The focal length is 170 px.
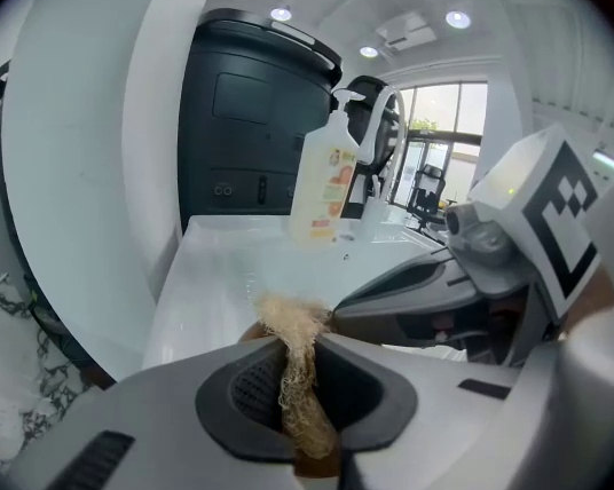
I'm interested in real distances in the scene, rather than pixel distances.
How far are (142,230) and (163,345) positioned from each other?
14.5 centimetres

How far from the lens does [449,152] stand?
142.78 inches

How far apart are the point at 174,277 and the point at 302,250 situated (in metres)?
0.250

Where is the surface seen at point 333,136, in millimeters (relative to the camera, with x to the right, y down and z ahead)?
(48, -191, 277)

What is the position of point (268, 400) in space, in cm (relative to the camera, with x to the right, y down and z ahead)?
(-2.1, 8.6, 7.3)

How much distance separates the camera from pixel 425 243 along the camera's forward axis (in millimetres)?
527

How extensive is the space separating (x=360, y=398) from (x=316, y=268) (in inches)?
12.46

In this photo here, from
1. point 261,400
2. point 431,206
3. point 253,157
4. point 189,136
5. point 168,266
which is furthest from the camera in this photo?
point 431,206

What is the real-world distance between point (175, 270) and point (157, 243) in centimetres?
7.4

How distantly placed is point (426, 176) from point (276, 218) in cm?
301.5

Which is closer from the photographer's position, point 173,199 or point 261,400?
point 261,400

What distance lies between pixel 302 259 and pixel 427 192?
9.442 ft

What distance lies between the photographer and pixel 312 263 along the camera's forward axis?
0.372m

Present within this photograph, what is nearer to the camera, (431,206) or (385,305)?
(385,305)

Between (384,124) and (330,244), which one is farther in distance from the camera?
(384,124)

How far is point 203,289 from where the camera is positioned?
0.604 ft

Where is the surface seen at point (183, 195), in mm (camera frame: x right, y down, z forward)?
(-322, -135, 387)

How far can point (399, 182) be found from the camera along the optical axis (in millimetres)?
5172

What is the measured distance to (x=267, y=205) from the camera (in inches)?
21.13

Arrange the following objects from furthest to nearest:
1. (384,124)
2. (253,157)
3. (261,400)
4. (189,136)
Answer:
(384,124) > (253,157) > (189,136) > (261,400)

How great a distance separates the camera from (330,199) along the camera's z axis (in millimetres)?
331

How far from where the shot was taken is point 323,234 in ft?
1.207

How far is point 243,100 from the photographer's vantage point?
361mm
